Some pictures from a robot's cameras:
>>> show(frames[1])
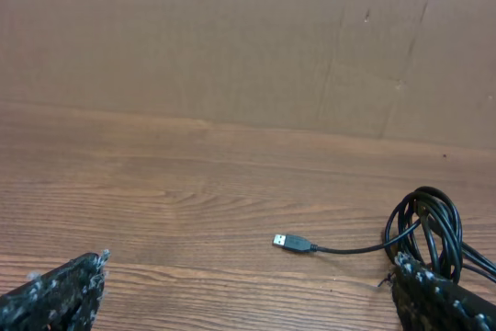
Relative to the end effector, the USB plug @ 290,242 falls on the right.
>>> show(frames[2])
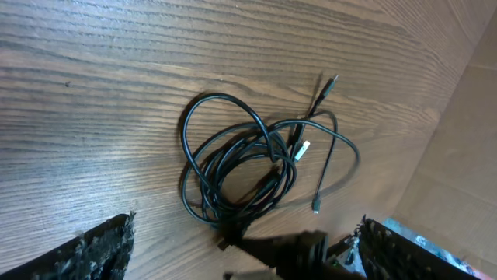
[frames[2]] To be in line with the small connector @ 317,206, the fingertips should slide 0.124m to the right.
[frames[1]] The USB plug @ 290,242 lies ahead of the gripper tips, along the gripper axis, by 0.189m.
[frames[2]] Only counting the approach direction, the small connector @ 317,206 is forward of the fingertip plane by 0.290m.
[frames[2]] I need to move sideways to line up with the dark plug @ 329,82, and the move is 0.104m to the right.
